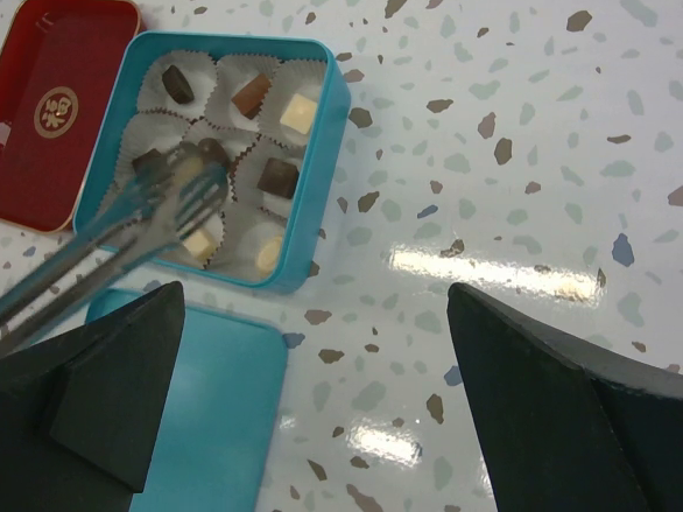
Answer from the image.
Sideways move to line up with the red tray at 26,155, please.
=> 29.9 centimeters to the left to line up with the red tray at 26,155.
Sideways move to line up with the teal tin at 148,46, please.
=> 14.5 centimeters to the left to line up with the teal tin at 148,46.
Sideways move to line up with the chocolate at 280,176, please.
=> 3.0 centimeters to the left to line up with the chocolate at 280,176.
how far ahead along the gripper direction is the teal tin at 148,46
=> 29.4 centimeters in the pointing direction.
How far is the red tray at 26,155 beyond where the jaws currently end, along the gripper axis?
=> The red tray at 26,155: 28.0 centimeters.
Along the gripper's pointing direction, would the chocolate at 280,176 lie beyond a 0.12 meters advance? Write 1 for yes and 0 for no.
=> 1
